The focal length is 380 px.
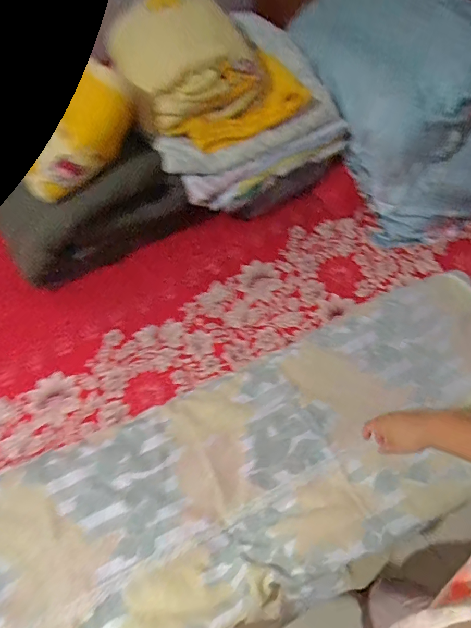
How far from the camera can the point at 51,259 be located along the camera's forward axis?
93.5 centimetres

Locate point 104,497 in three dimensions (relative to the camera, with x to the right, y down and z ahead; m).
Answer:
(-0.234, 0.328, 0.689)

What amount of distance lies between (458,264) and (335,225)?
337 millimetres

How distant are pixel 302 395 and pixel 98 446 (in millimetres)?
406

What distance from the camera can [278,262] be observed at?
3.414 ft

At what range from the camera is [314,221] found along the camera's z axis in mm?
1079

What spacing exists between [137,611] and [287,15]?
1.36 metres

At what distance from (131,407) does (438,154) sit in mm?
954

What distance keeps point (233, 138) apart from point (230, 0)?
2.038ft

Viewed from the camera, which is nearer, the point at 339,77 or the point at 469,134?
the point at 469,134

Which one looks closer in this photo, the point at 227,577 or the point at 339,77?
the point at 227,577

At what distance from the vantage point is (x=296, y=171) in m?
1.03

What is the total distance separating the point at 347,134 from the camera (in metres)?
0.99

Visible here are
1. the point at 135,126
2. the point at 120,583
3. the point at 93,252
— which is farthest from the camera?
the point at 93,252

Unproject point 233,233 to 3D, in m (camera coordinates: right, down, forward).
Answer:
(-0.004, -0.217, 1.021)

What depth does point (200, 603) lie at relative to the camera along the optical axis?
62.1cm

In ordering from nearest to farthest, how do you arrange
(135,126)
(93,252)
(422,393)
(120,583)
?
(120,583) < (422,393) < (135,126) < (93,252)

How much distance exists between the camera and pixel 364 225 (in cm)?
106.5

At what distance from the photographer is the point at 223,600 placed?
2.036 feet

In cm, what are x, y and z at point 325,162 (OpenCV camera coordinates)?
(24.8, -41.8, 104.3)

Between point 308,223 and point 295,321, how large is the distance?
11.98 inches

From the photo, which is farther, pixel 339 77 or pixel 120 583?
pixel 339 77

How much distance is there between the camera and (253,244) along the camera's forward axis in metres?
1.05
